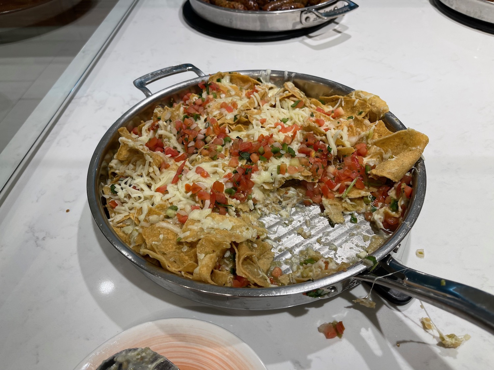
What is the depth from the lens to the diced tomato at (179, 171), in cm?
43.8
